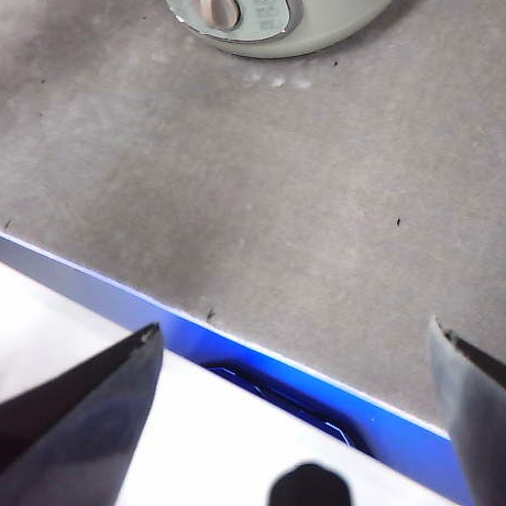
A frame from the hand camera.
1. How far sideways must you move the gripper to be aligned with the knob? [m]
left by 0.064m
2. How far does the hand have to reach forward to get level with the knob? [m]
0.300m
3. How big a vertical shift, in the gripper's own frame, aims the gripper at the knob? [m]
up by 0.100m
